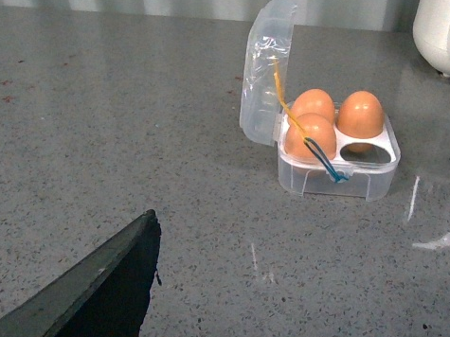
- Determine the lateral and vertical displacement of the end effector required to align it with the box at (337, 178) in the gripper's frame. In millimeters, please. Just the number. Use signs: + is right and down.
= 35, 97
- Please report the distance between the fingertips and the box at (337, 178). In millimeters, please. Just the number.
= 190
